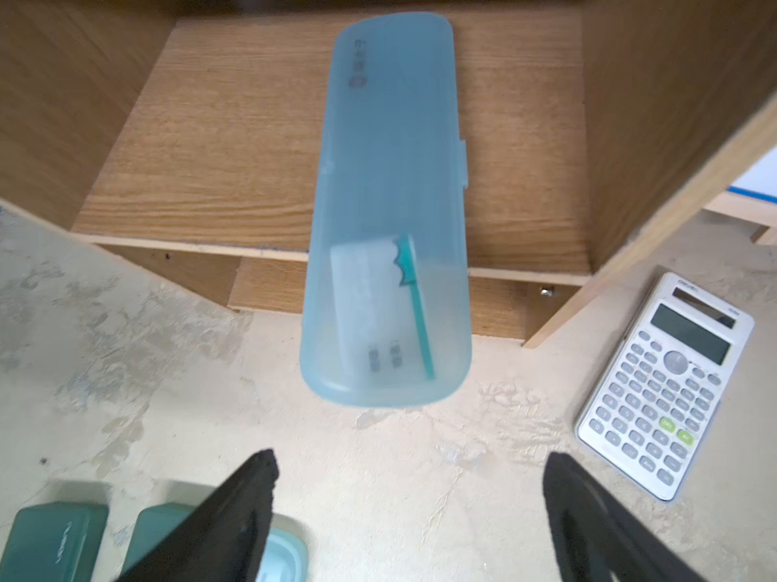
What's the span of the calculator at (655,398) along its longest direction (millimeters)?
170
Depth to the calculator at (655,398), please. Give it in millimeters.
277
